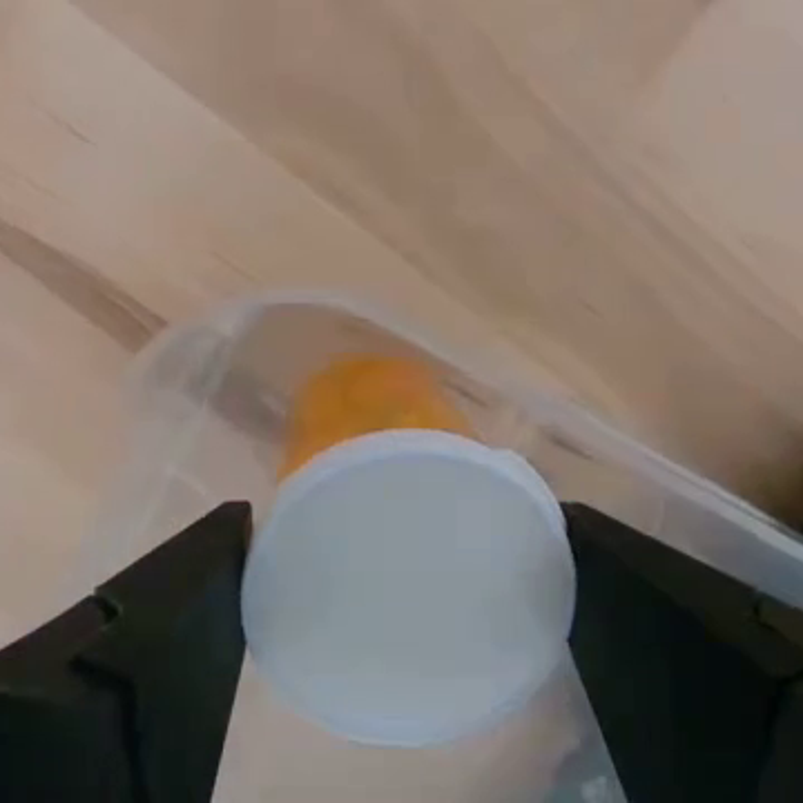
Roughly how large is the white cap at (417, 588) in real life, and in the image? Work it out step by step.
Actual size ≈ 4.2 cm
Edge pixels: (244, 588), (574, 588)
Apparent size = 574 - 244 = 330 px
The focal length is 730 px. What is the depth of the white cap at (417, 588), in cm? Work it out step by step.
Depth = focal length * actual size / apparent size = 730 * 4.2 / 330 = 9.3 cm
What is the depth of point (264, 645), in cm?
9.3
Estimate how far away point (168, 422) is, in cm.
17.5
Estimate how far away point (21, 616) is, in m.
0.192
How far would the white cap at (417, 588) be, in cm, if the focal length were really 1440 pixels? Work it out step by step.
Depth = focal length * actual size / apparent size = 1440 * 4.2 / 330 = 18.3 cm
